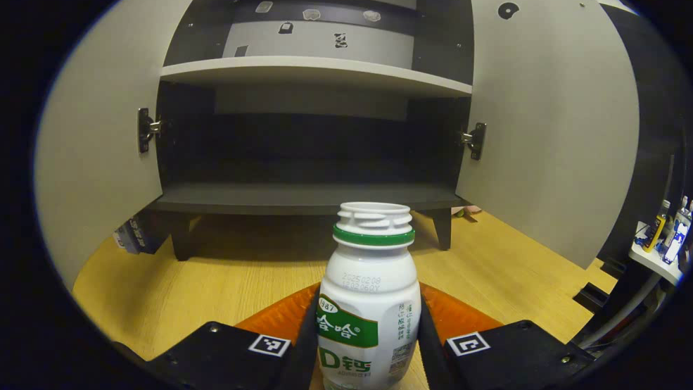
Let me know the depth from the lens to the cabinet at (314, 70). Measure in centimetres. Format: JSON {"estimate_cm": 23.4}
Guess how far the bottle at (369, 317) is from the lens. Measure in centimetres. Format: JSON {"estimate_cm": 8.6}
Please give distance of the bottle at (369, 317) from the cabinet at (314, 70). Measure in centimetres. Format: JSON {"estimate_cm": 28.0}
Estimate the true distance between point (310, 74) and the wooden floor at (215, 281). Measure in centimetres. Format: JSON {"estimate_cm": 35.0}
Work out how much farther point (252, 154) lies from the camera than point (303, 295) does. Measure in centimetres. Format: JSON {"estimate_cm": 35.9}
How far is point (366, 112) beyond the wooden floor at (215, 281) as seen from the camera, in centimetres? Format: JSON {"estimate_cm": 22.6}
